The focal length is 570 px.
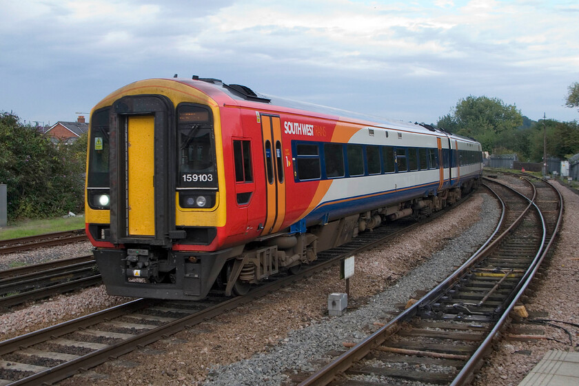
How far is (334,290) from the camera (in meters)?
9.81

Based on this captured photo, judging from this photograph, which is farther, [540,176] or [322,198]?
[540,176]

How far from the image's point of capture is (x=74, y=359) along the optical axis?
603cm

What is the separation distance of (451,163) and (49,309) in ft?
58.8

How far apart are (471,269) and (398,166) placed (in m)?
4.52

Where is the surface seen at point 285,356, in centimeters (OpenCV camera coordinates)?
(-4, 185, 640)

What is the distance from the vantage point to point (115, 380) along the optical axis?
570cm

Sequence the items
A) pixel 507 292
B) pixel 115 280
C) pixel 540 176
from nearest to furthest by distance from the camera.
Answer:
pixel 115 280 → pixel 507 292 → pixel 540 176

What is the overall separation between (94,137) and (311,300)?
4.14 metres

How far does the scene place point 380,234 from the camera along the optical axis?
53.6 feet

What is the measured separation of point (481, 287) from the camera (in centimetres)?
984

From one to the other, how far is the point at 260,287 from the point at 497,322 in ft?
12.2

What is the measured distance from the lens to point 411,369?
237 inches

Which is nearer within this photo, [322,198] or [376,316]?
[376,316]

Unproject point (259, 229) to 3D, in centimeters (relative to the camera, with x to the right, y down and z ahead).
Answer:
(-44, 54, 824)

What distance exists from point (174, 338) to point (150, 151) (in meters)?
2.43

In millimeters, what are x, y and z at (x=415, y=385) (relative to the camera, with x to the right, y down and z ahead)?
(1242, 1903, 5609)

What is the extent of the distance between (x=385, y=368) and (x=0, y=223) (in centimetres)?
1673

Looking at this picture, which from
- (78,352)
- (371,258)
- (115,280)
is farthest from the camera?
(371,258)

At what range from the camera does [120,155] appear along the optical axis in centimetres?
752

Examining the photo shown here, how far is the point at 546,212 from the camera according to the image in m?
21.8

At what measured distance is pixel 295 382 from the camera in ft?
18.6

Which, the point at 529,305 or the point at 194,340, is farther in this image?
the point at 529,305
